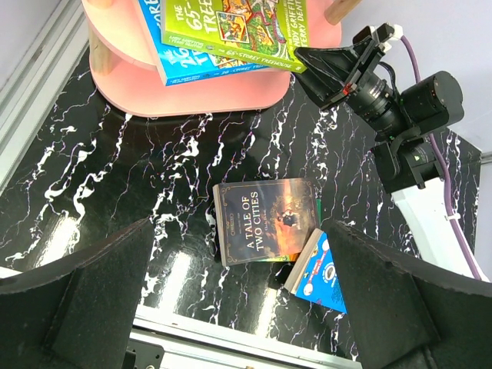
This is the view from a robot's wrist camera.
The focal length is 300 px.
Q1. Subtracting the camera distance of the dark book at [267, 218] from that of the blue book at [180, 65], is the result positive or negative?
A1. negative

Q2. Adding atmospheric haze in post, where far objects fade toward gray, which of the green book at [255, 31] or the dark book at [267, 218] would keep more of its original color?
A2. the green book

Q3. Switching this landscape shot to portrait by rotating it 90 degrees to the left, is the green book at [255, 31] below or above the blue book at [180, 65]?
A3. above

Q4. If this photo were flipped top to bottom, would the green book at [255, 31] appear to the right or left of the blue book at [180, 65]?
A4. right

